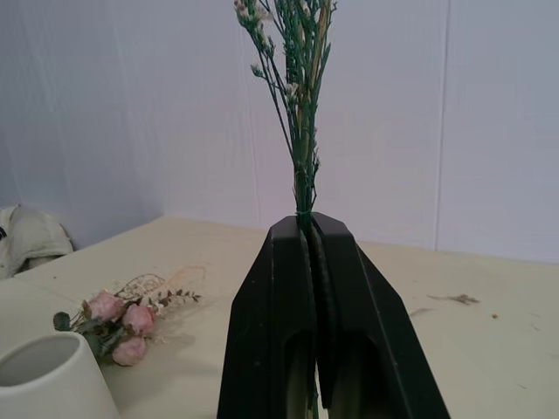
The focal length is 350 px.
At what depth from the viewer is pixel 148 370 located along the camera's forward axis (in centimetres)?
39.0

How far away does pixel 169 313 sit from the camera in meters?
0.49

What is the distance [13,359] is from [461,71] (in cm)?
63.7

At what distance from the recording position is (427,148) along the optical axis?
1.935ft

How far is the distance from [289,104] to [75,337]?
0.23 metres

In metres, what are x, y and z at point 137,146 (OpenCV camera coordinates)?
(-0.378, -0.169, 0.954)

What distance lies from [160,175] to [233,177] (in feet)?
0.80

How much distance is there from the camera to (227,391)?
0.176 ft

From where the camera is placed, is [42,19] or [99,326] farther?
[42,19]

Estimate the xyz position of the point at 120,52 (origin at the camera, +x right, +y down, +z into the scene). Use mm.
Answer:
(-393, -397, 880)

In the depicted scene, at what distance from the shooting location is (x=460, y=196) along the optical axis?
1.925 ft

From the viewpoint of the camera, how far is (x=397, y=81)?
0.58 m

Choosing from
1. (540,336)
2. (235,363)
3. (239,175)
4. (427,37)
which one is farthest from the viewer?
(239,175)

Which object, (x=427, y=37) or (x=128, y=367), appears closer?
(x=128, y=367)

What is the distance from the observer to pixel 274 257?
73mm

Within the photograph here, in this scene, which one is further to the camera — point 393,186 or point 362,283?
point 393,186

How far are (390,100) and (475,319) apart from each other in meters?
0.37

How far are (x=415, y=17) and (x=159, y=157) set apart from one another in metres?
0.68

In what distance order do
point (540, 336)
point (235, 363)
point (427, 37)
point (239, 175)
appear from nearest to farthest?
point (235, 363), point (540, 336), point (427, 37), point (239, 175)

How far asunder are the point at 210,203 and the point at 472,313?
2.072ft

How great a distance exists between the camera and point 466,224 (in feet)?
1.95

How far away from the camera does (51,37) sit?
0.99 metres

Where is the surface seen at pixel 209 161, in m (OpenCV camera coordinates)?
(-0.159, -0.111, 0.847)
